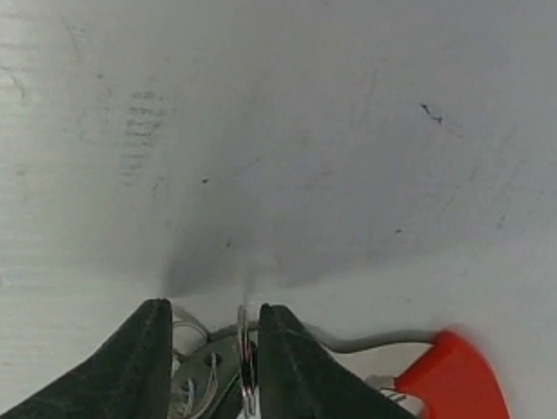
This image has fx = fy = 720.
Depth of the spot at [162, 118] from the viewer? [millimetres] 130
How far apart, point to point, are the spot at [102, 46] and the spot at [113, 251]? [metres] 0.045
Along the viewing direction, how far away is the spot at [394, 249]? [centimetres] 16.0
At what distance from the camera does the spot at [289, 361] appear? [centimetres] 10.5
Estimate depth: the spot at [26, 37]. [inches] 4.6
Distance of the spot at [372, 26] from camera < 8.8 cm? No.
